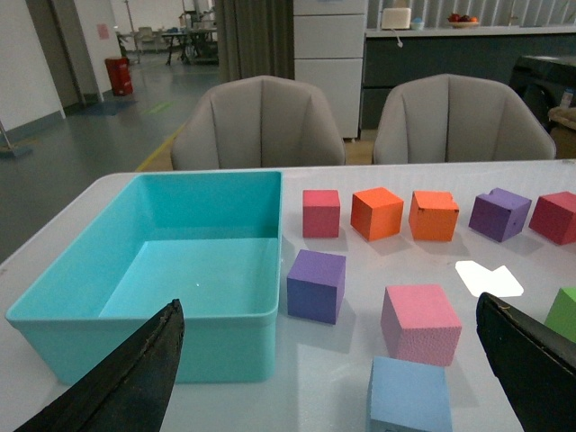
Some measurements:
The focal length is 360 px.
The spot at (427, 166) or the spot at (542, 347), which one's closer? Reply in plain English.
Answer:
That would be the spot at (542, 347).
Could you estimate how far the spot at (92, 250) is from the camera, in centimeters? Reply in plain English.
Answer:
43.7 cm from the camera.
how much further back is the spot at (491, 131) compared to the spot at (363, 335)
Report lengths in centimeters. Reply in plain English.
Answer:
My estimate is 58.3 cm.
